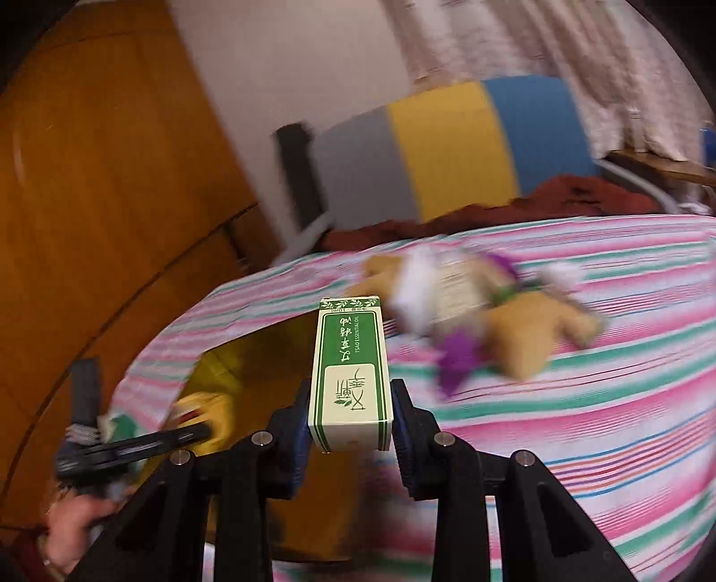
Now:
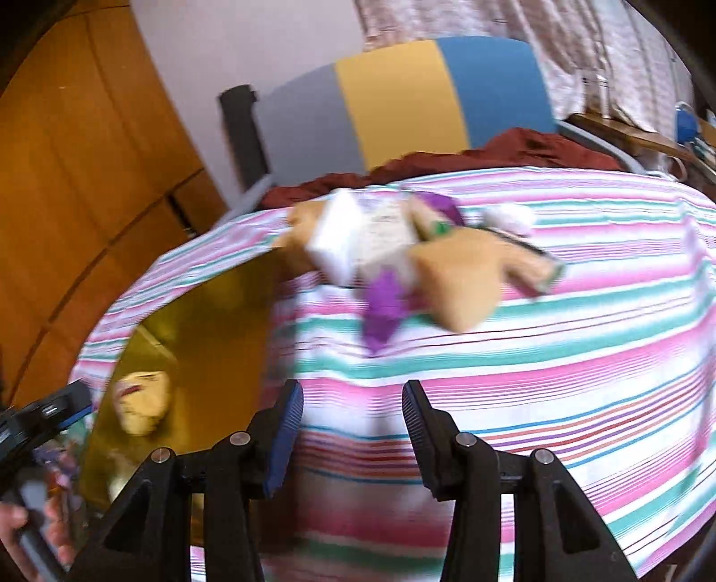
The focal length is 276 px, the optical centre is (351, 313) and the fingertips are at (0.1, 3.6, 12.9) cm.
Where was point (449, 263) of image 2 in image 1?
[513, 322]
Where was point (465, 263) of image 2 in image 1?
[525, 322]
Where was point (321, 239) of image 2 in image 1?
[403, 296]
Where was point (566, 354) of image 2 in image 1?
[604, 399]
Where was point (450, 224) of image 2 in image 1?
[514, 286]
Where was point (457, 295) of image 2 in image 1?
[518, 350]
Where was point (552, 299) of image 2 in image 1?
[595, 352]
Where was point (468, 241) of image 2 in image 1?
[528, 303]
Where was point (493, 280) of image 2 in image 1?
[547, 337]
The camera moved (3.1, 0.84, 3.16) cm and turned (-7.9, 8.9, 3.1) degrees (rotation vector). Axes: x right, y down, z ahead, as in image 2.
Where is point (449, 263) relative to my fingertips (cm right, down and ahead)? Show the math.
In image 1: (513, 322)
Lens distortion: too large to triangulate
Depth ≈ 16.6 cm
Right of the camera ≈ 6.3 cm
Down from the camera ≈ -3.2 cm
From the fingertips = (right, down, depth) - fingertips = (6.3, -3.2, 16.6) - (0.1, 3.6, 12.9) = (6.2, -6.8, 3.7) cm
Between the fingers? no
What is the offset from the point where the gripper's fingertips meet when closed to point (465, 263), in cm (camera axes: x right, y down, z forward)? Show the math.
In image 1: (525, 322)
Lens distortion: too large to triangulate
Depth ≈ 16.7 cm
Right of the camera ≈ 7.4 cm
Down from the camera ≈ -3.3 cm
From the fingertips = (right, down, depth) - fingertips = (7.4, -3.3, 16.7) - (0.1, 3.6, 12.9) = (7.3, -6.9, 3.8) cm
Between the fingers? no
